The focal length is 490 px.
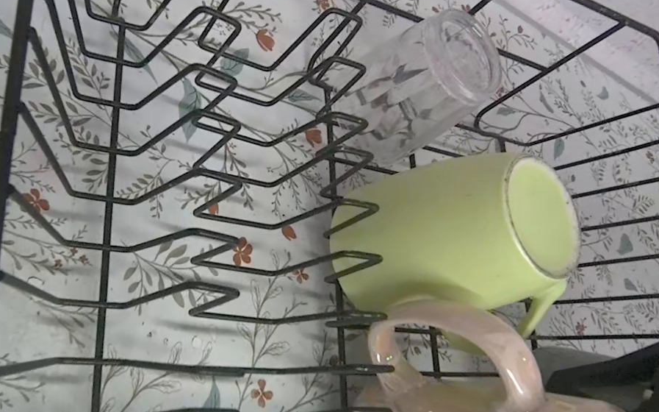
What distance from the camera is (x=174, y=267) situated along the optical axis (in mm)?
277

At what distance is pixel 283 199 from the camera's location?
0.34m

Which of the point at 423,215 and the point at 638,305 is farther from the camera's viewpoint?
the point at 638,305

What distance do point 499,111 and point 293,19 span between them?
0.24 metres

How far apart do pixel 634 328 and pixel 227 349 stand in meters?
0.45

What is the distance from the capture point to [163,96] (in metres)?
0.30

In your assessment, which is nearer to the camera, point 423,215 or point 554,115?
point 423,215

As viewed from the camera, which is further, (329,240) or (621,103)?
(621,103)

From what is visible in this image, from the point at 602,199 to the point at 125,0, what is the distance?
1.696ft

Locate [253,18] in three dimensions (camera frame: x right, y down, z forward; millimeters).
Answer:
(-59, -130, 361)

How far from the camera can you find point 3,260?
21.9 centimetres

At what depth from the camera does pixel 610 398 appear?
0.31 metres

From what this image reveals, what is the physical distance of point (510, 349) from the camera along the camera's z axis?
23.7 centimetres

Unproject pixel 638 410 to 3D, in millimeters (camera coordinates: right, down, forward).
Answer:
(137, 89, 278)

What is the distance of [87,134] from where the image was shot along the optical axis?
260mm

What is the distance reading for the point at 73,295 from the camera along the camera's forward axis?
0.24 meters

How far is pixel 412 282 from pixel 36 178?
0.21 meters

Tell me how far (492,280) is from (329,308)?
0.11 metres

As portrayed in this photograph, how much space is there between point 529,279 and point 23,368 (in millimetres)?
243

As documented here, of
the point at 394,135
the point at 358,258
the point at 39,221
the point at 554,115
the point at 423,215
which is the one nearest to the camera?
the point at 39,221

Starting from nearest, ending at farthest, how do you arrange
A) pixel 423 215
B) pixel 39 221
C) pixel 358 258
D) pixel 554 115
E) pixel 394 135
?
pixel 39 221
pixel 423 215
pixel 358 258
pixel 394 135
pixel 554 115

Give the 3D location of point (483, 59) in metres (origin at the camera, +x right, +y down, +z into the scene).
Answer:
(0.086, -0.083, 0.330)

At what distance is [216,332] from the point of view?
285mm
